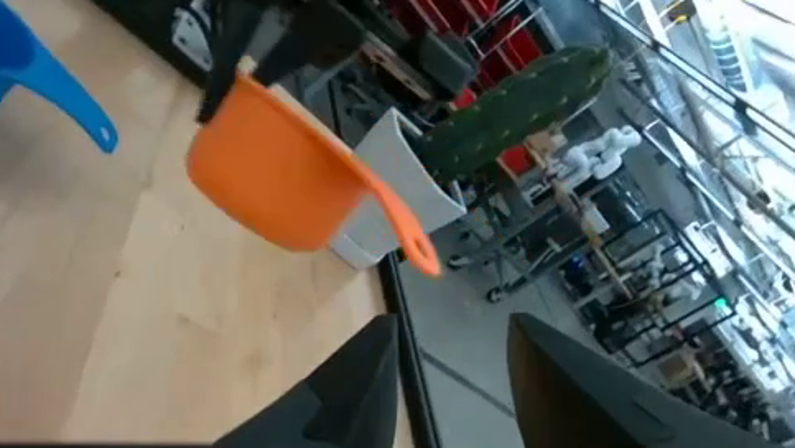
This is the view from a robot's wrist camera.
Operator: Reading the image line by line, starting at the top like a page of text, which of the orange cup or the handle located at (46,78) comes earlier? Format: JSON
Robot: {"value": "the handle"}
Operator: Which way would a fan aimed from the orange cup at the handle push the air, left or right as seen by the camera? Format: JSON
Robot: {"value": "left"}
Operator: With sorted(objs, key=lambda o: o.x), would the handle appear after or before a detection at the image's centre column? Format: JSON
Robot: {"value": "before"}
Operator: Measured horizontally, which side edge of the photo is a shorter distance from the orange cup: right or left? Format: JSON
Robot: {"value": "left"}
